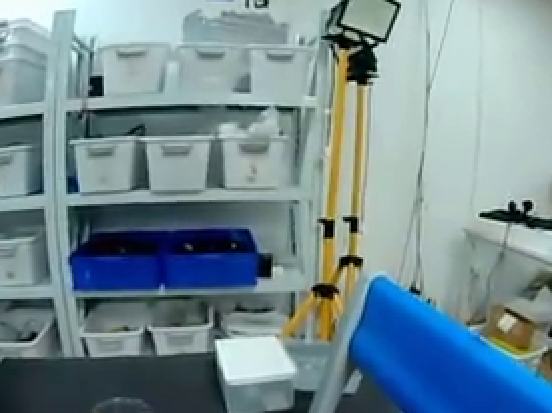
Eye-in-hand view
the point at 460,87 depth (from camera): 8.4 feet
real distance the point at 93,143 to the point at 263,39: 3.8 feet
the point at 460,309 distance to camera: 8.6 feet
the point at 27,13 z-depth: 6.6 feet
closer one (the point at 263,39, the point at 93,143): the point at 93,143
